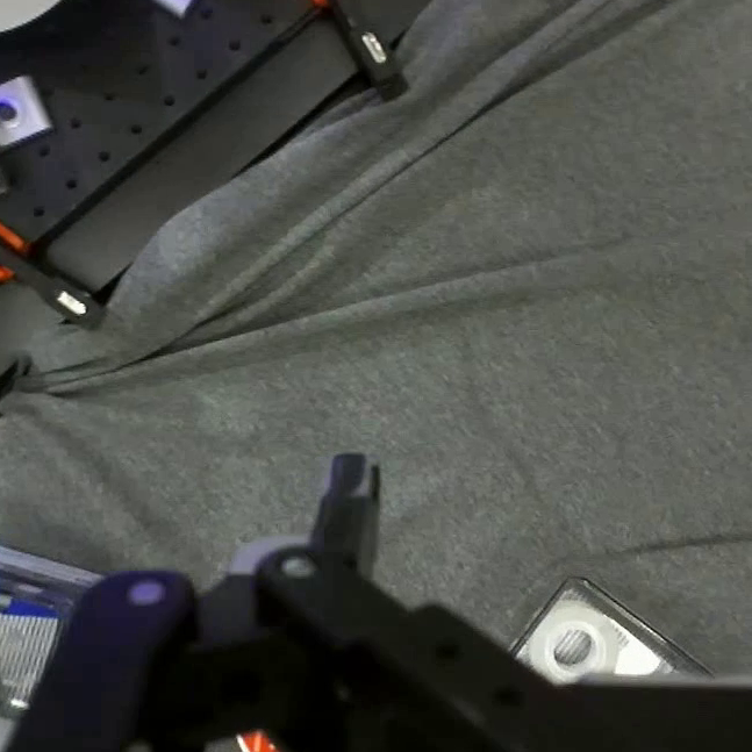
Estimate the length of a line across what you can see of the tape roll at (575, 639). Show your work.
Physical span ≈ 5.5 cm
Edges: (537, 627), (615, 666)
Span in pixels = √((615 - 537)² + (666 - 627)²) = 87 px
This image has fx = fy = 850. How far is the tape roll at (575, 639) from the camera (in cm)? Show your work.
Distance from the camera = focal length × physical span / span in pixels = 850 × 5.5 / 87 = 53.7 cm
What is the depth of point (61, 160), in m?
0.517
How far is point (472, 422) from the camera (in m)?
0.531
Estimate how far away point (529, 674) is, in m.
0.088
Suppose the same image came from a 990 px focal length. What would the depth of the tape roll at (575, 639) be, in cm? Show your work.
Distance from the camera = focal length × physical span / span in pixels = 990 × 5.5 / 87 = 62.6 cm
